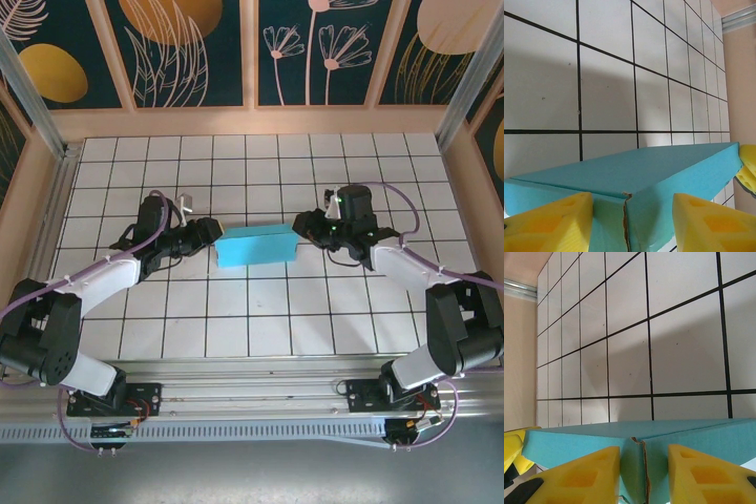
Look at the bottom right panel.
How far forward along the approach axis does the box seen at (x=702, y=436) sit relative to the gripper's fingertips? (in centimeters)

Roughly 2.0 cm

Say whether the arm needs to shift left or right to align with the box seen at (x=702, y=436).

Right

